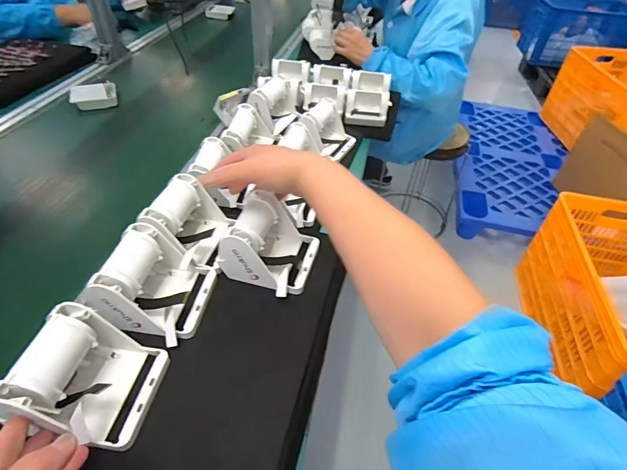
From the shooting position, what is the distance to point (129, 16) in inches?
53.64

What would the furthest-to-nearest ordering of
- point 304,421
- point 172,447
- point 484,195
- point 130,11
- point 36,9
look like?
point 484,195, point 130,11, point 36,9, point 304,421, point 172,447

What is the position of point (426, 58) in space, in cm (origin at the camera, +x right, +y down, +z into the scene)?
(30.3, -47.4, 102.3)

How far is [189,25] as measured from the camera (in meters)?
1.45

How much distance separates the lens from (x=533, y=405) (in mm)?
197

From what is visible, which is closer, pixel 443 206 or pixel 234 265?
pixel 234 265

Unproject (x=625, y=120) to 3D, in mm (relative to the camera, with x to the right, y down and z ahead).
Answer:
(1490, -545, 1806)

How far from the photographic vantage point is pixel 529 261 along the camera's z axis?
4.960ft

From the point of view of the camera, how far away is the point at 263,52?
3.334 ft

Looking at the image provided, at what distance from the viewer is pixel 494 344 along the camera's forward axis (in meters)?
0.22

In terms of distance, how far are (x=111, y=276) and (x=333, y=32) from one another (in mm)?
1045

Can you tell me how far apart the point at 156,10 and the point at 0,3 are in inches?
18.95

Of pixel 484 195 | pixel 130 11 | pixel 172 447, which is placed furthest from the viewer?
pixel 484 195

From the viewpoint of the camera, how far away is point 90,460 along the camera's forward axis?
31.2cm

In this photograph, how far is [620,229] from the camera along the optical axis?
1426 millimetres

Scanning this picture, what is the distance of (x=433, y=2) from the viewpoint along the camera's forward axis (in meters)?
1.02

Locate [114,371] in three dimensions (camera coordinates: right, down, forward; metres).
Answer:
(-0.194, 0.133, 0.378)

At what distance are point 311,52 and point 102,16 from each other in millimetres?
573

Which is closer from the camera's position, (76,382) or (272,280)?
(76,382)

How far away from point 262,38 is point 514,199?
4.589 feet

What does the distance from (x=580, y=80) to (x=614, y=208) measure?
41.01 inches

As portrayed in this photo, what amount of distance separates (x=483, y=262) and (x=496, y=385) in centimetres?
172.5

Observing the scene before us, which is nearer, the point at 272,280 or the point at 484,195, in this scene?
the point at 272,280
